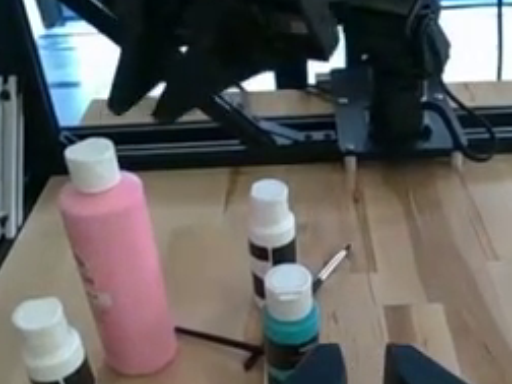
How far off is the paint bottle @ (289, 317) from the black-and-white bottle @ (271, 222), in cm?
About 9.7 centimeters
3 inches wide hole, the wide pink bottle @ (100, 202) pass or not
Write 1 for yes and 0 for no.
1
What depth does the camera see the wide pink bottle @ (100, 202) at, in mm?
About 375 millimeters
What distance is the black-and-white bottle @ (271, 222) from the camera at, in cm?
About 45.4 centimeters
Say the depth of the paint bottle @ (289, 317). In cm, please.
About 37.7 centimeters
